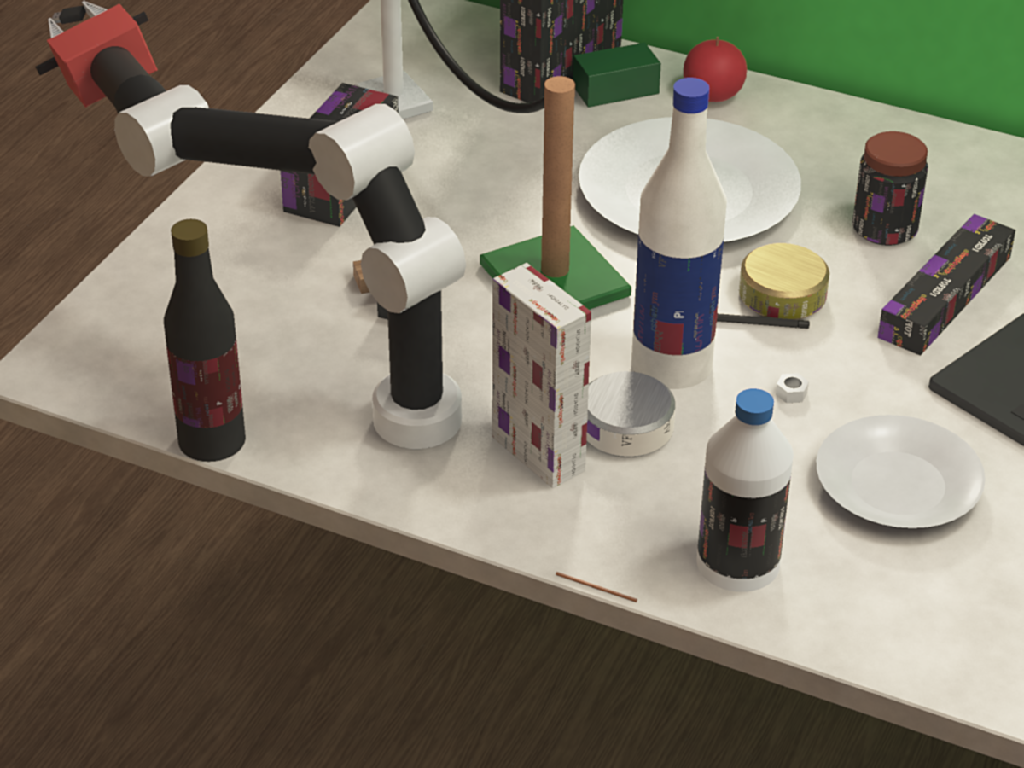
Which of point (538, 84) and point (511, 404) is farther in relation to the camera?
point (538, 84)

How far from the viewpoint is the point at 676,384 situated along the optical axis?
1995 millimetres

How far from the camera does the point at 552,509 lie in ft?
6.151

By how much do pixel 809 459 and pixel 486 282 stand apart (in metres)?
0.385

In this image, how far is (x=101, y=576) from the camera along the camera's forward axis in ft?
9.393

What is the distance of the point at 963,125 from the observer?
2.339m

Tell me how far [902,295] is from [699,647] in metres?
0.459

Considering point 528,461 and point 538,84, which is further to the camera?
point 538,84

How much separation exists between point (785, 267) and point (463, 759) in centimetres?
84.9

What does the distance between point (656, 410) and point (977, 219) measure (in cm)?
44.0

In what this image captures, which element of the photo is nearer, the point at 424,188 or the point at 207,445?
the point at 207,445

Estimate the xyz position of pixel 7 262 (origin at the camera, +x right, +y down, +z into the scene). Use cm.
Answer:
(-78.5, -18.9, 338.6)

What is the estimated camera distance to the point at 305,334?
2056 millimetres

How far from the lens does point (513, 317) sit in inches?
72.00

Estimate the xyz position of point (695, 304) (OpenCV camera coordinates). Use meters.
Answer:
(0.163, -0.071, 1.938)

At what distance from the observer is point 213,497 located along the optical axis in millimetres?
2980

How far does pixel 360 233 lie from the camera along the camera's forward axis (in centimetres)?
218.0
